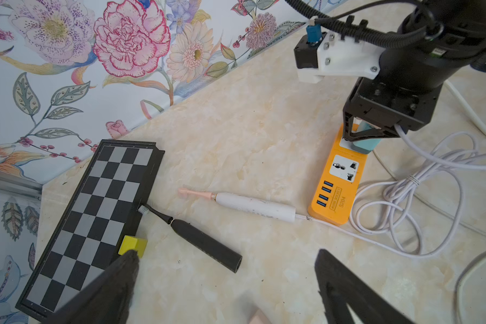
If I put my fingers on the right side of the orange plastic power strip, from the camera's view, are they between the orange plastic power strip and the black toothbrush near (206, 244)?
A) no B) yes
A)
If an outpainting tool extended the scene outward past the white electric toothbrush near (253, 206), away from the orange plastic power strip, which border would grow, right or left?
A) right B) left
B)
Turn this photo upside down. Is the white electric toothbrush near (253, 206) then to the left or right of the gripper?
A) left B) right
A)
